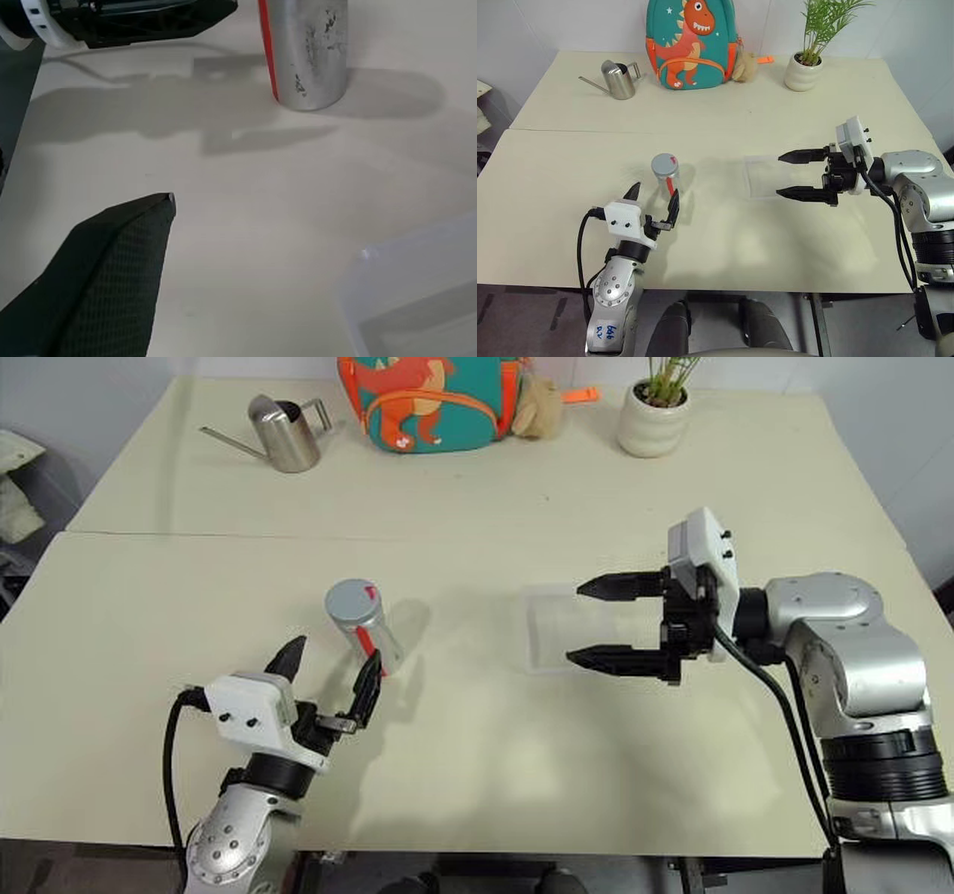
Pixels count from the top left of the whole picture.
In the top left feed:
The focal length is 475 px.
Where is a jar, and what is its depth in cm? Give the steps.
Position in the image: (302, 22)
Opposite edges: (260, 17), (347, 8)
Size in pixels = √((347 − 260)² + (17 − 8)²) = 87 px
True size ≈ 5.5 cm
Depth = focal length × true size ÷ size in pixels = 475 × 5.5 ÷ 87 = 30.0 cm
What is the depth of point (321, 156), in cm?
30.6
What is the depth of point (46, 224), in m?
0.290
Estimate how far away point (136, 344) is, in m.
0.079
